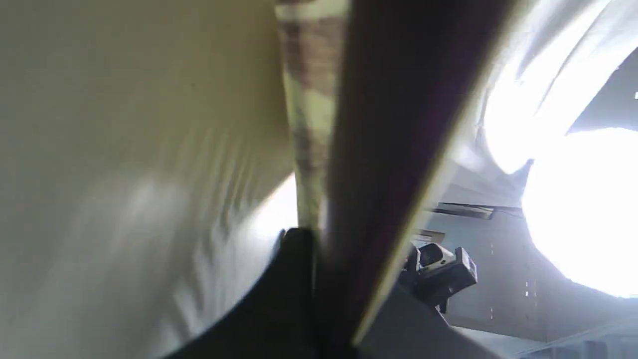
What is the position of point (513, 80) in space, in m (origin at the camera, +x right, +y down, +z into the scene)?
(0.838, -0.305, 1.894)

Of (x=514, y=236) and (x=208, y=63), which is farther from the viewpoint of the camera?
(x=514, y=236)

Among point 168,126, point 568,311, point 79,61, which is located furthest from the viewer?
point 568,311

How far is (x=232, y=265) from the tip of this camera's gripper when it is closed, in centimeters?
13.3

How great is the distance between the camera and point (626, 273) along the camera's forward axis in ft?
8.14

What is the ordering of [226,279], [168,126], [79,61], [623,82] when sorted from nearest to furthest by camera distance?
[79,61]
[168,126]
[226,279]
[623,82]

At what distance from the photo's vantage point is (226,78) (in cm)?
20.6

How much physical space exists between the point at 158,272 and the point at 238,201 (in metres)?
0.08

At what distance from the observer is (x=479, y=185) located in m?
2.94

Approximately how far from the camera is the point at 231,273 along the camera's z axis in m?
0.24

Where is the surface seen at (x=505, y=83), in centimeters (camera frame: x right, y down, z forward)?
(81.2, -29.5, 191.2)

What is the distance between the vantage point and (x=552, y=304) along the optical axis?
4773 mm

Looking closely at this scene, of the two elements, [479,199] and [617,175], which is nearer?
[617,175]

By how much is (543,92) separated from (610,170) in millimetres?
1025

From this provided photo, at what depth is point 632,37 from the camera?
1.63 m

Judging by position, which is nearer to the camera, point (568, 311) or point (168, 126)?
point (168, 126)

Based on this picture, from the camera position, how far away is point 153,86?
0.483 ft

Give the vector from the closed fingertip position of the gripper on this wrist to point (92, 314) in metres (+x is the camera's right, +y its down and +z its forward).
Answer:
(-0.065, 0.017, 0.008)

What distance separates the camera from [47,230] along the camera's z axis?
10.9cm

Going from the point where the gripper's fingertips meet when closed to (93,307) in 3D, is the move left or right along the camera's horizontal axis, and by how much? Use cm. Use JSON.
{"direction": "left", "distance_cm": 6.5}

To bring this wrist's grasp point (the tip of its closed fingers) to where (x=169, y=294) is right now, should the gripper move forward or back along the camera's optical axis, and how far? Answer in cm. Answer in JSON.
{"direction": "forward", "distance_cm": 5.3}

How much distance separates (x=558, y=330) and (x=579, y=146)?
2.95 meters

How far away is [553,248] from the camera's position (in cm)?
263.2

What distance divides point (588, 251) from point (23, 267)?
9.839ft

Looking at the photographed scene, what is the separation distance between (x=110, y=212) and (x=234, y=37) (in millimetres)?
108

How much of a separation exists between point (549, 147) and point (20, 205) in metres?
2.73

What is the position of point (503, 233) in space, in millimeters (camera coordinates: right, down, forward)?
(2245, 943, 5342)
